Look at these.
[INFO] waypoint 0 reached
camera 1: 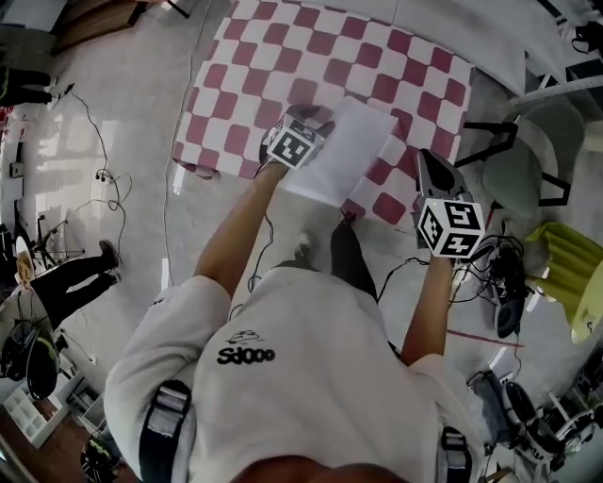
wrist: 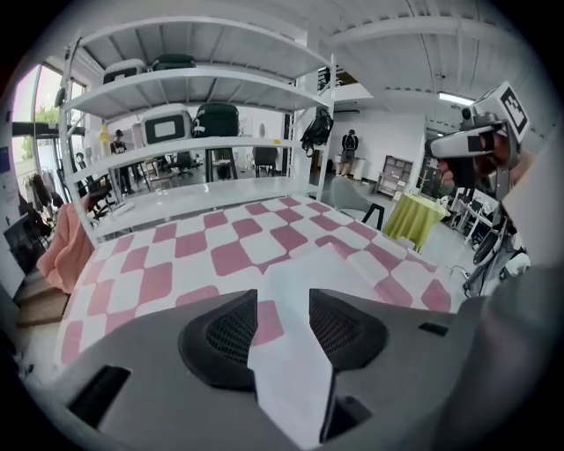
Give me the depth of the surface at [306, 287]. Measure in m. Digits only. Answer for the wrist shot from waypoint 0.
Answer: 0.20
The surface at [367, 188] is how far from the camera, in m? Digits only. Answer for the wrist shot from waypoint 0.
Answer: 3.51
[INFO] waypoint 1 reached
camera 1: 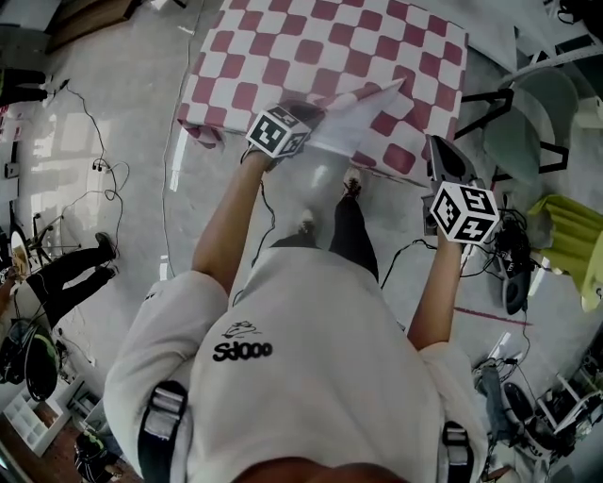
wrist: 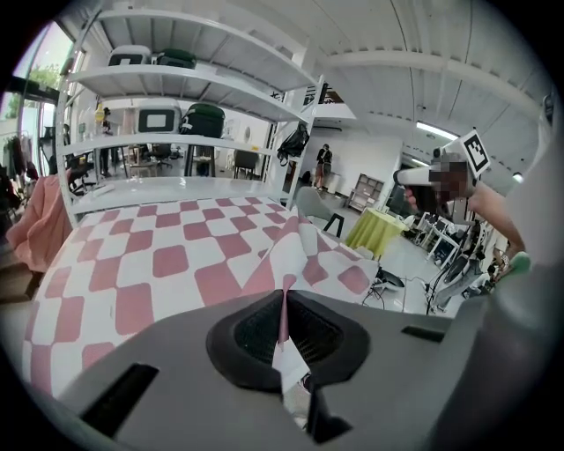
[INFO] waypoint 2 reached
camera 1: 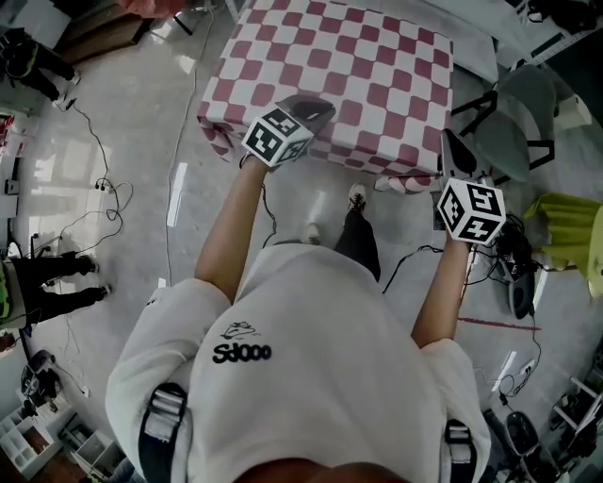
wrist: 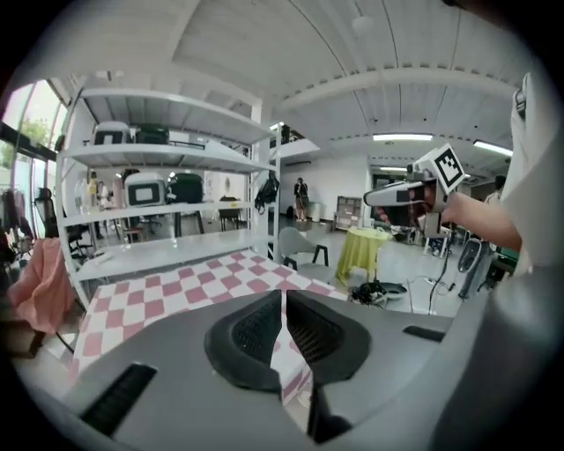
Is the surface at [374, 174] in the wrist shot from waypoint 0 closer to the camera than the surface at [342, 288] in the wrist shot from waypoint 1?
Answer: No
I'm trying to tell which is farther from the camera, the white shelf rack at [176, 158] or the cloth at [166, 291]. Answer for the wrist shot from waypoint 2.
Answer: white shelf rack
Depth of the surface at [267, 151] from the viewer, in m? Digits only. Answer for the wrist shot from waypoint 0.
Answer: 2.28
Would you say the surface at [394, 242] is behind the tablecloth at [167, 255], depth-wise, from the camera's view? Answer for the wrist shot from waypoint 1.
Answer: Yes
